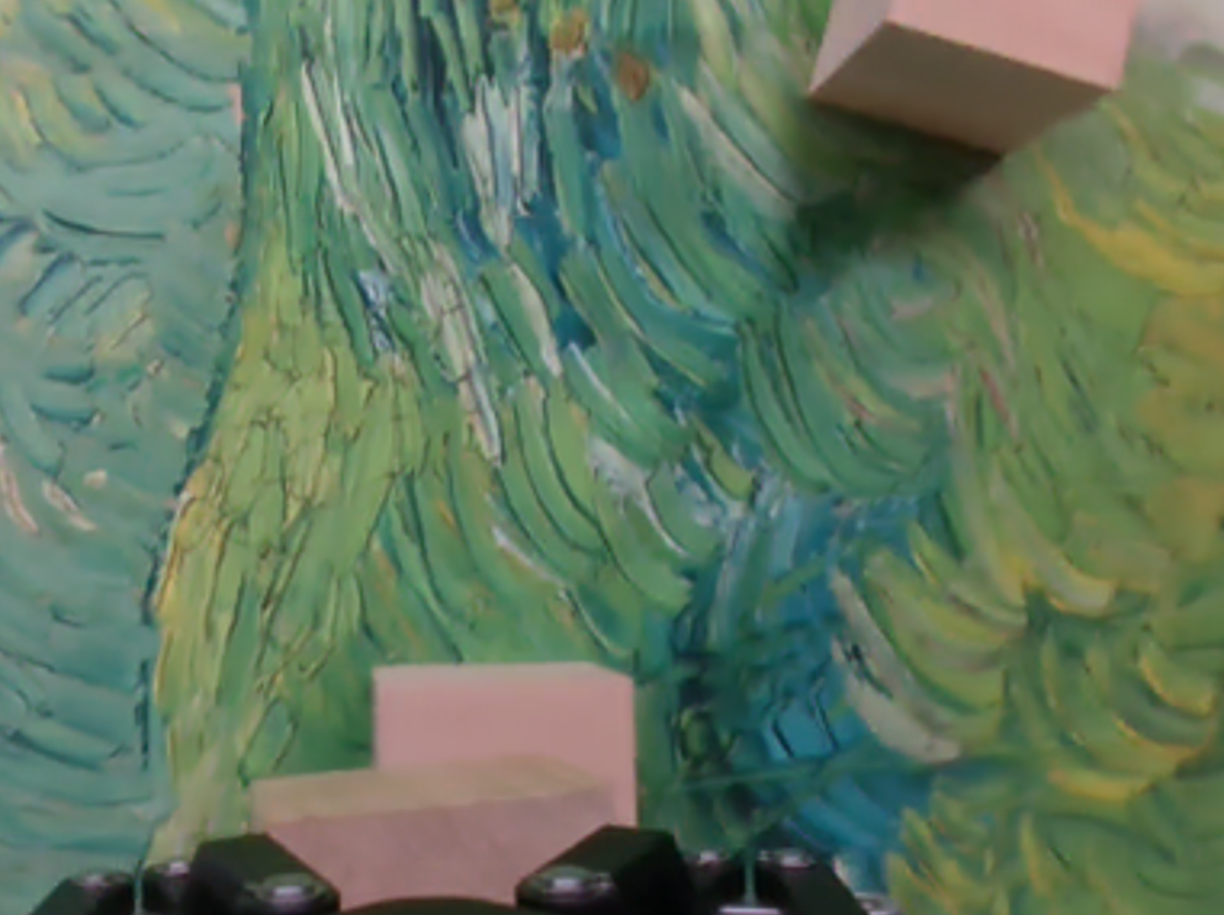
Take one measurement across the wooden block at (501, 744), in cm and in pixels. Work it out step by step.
True size: about 6.2 cm
Edge pixels: (374, 744), (634, 744)
Size in the image = 634 - 374 = 260 px
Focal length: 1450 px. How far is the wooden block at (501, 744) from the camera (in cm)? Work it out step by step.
Distance = focal length * true size / size in the image = 1450 * 6.2 / 260 = 34.6 cm
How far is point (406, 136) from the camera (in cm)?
40.2
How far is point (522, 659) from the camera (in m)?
0.395
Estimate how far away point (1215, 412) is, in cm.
41.6
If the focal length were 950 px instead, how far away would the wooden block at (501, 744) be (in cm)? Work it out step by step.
Distance = focal length * true size / size in the image = 950 * 6.2 / 260 = 22.7 cm
